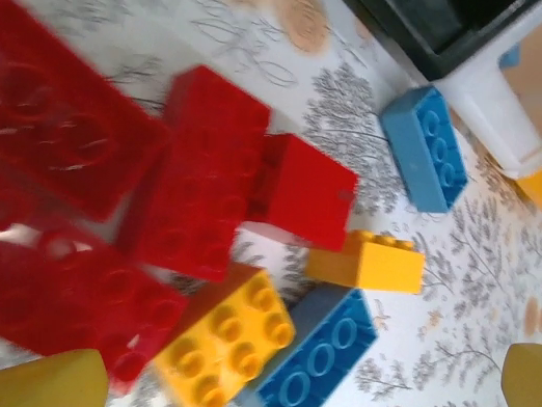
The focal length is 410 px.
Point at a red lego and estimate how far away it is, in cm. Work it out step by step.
Pixel: (37, 107)
Endpoints: (4, 161), (85, 64)
Size in the image = √((85 - 4)² + (161 - 64)²) = 126 px
Real size ≈ 3.0 cm
Depth = focal length · real size / size in the image = 410 · 3.0 / 126 = 9.8 cm
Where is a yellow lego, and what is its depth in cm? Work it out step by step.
Pixel: (236, 324)
Endpoints: (168, 390), (274, 289)
Size in the image = √((274 - 168)² + (390 - 289)²) = 146 px
Real size ≈ 4.7 cm
Depth = focal length · real size / size in the image = 410 · 4.7 / 146 = 13.2 cm
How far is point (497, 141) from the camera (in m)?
0.244
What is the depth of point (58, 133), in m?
0.096
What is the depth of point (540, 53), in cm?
29.3
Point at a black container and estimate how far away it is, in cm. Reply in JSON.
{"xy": [439, 12], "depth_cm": 17.6}
